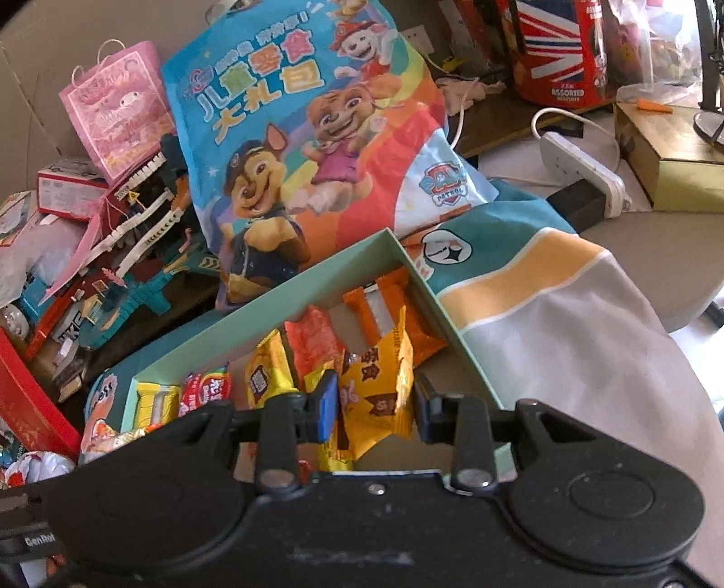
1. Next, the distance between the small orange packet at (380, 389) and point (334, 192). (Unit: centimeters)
27.2 cm
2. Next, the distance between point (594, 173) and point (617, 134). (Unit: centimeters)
19.9 cm
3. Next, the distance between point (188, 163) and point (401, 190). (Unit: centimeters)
35.3 cm
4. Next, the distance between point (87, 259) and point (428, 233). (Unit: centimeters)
71.0 cm
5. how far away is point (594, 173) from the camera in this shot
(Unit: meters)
0.305 m
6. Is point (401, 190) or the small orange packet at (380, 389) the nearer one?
the small orange packet at (380, 389)
